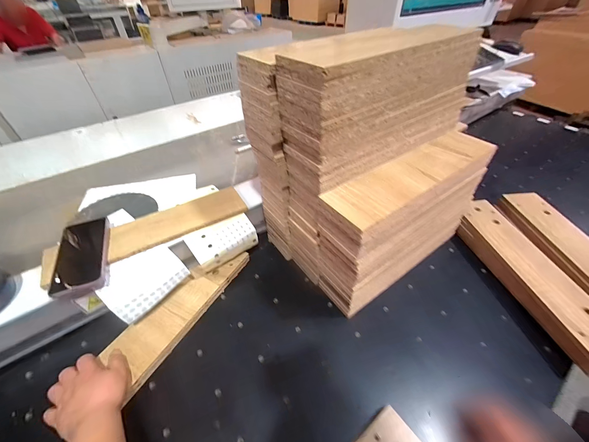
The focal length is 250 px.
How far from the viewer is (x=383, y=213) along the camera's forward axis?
1.165ft

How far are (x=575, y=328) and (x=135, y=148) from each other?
1.079m

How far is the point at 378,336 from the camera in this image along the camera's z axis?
18.62 inches

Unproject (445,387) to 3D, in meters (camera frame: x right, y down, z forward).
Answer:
(0.239, 0.263, 0.402)

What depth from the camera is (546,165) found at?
84.8cm

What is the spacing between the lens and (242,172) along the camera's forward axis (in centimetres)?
68.0

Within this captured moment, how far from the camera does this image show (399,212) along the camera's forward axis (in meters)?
0.369

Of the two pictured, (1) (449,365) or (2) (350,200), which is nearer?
(2) (350,200)

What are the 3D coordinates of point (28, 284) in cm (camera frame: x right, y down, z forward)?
(-45.7, 10.9, 43.6)

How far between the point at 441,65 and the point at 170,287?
1.980 feet

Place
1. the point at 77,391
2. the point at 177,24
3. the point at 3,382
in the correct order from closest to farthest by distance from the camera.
1. the point at 77,391
2. the point at 3,382
3. the point at 177,24

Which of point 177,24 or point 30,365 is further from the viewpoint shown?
point 177,24

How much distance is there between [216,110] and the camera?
92.5cm

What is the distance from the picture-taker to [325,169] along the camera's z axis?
0.365 metres

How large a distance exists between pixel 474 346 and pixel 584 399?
3.777 ft

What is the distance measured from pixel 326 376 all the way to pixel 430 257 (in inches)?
14.17

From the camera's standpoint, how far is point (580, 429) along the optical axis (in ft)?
3.049

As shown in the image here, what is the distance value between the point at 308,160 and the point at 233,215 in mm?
246

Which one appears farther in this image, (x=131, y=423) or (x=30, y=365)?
(x=30, y=365)

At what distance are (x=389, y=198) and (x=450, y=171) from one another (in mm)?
139

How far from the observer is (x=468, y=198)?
1.855ft

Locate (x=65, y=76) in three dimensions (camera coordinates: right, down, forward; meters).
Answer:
(-1.366, -0.859, 1.508)

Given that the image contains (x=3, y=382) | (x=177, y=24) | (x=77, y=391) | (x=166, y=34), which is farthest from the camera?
(x=177, y=24)
